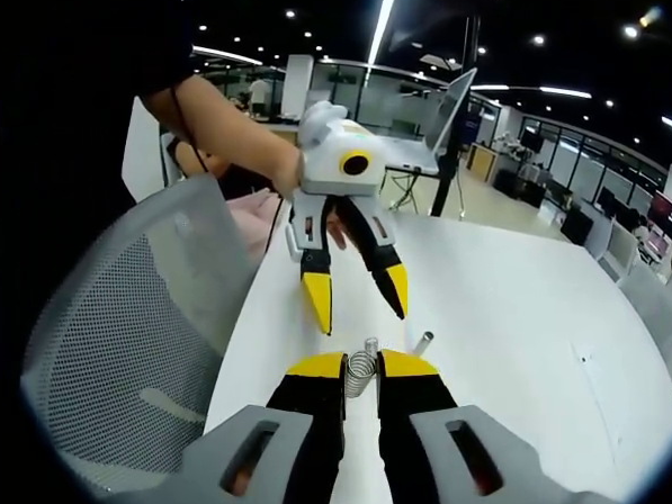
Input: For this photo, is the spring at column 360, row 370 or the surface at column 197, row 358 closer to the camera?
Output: Looking at the spring at column 360, row 370 and the surface at column 197, row 358, the camera sits closer to the spring at column 360, row 370.
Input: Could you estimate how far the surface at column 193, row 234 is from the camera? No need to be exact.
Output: The range from the camera to the surface at column 193, row 234 is 26 cm.
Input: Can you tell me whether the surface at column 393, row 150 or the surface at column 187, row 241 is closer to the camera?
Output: Of the surface at column 393, row 150 and the surface at column 187, row 241, nearest the camera position is the surface at column 187, row 241.
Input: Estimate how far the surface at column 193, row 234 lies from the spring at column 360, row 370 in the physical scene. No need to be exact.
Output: A straight line from the spring at column 360, row 370 to the surface at column 193, row 234 would be 25 cm long.
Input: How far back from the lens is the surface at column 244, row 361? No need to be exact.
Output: From where the picture was taken, the surface at column 244, row 361 is about 24 cm away.
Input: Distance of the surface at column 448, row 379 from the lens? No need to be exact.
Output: The surface at column 448, row 379 appears at a camera distance of 24 cm.
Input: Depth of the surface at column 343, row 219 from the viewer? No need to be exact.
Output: The distance between the camera and the surface at column 343, row 219 comes out to 24 cm.
